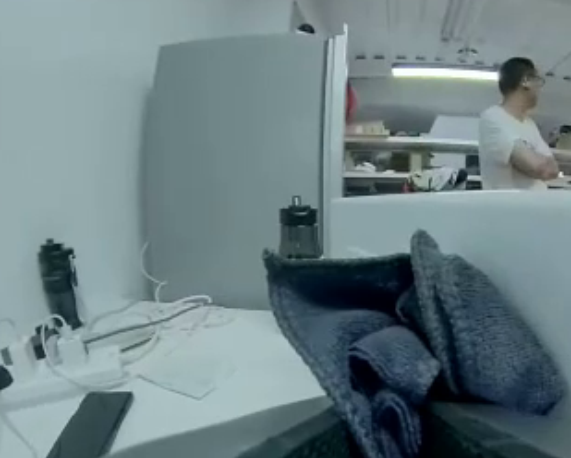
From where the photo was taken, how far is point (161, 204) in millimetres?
820

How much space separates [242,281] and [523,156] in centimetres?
118.2

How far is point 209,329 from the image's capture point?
611mm

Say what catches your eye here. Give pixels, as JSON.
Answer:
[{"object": "blue-grey cloth", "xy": [414, 342]}]

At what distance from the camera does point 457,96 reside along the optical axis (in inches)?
119.44

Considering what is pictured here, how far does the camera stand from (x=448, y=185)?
1.260m

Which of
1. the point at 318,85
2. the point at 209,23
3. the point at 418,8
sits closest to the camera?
the point at 318,85

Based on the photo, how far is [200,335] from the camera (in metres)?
0.585

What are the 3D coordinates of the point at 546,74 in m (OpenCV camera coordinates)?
(3.174, -2.231, 2.392)

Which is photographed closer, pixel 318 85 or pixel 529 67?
pixel 318 85

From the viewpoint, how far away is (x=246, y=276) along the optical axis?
0.779 meters

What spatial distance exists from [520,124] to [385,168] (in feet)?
8.285

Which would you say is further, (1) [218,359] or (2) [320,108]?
(2) [320,108]

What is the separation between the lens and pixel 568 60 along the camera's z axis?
1.846 metres

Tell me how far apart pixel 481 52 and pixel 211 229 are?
3.469 meters

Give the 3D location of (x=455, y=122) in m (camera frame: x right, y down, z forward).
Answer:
(2.306, -1.615, 3.388)

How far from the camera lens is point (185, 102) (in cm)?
78.7

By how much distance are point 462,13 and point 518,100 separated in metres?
1.774
